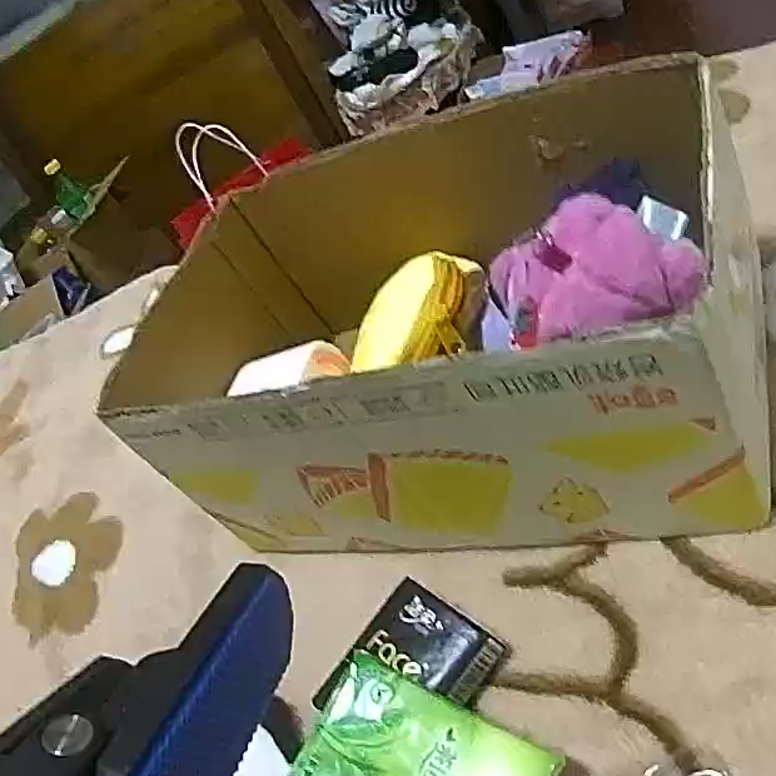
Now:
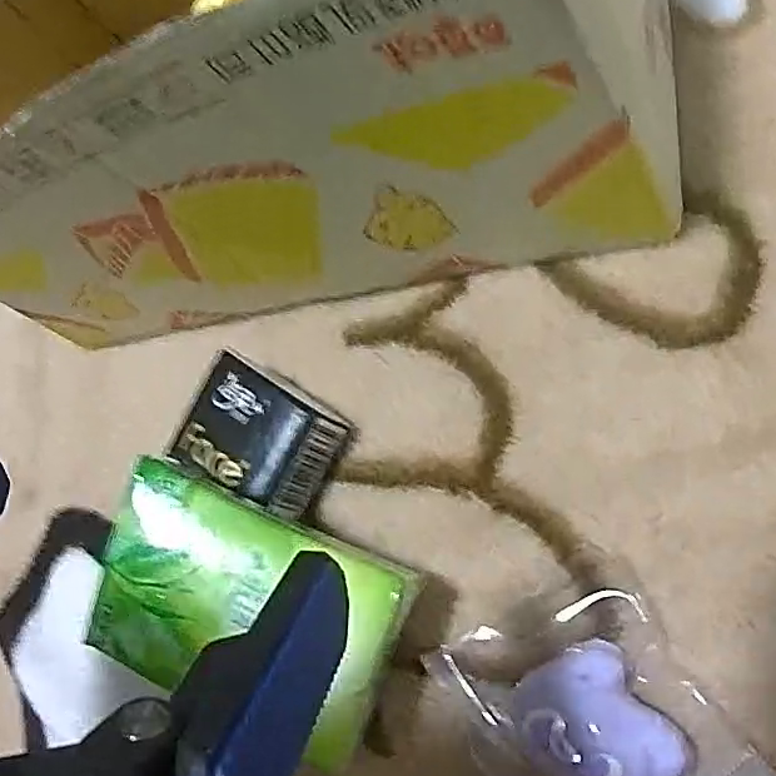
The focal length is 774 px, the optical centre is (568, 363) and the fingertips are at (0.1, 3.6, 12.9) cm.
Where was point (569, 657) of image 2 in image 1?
out of view
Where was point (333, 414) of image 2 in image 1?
[497, 636]
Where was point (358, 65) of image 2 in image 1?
[572, 405]
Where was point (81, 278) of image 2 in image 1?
[285, 501]
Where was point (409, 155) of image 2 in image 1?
[588, 461]
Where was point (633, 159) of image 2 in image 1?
[745, 477]
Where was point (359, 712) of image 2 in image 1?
out of view
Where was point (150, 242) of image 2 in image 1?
[362, 488]
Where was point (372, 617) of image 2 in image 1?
out of view
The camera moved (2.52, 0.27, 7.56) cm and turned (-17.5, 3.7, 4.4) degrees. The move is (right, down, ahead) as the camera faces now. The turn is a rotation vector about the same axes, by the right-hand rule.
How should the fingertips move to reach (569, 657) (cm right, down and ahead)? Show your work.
Same point in image 1: out of view, so can't triangulate
Depth by eye ≈ 16.5 cm
Right of the camera ≈ 0.0 cm
Down from the camera ≈ 6.6 cm
Offset = (right, down, depth) - fingertips = (0.0, 6.6, 16.5) - (0.1, 3.6, 12.9) = (-0.1, 3.0, 3.6) cm
Would the fingertips close on that exact spot? no
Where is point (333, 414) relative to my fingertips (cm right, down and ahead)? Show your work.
Same point in image 1: (497, 636)
Lens distortion: small
With the camera's turn undone = (497, 636) rotated by (17.5, -3.7, -4.4) degrees = (463, 396)
Disparity in x = 463 - 333 = 130 px
Pixels from centre = 463 - 568 = -105 px
Depth = (focal length × move right - pixels from centre × move ahead) / disparity = (774 × 2.52 - (-105) × 7.56) / 130 = (1950.48 - (-793.8)) / 130 = 2744.28 / 130 = 21.1 cm
Right of the camera ≈ -6.6 cm
Down from the camera ≈ 1.5 cm
Offset = (right, down, depth) - fingertips = (-6.6, 1.5, 21.1) - (0.1, 3.6, 12.9) = (-6.7, -2.1, 8.2) cm
Would the fingertips close on that exact spot? no
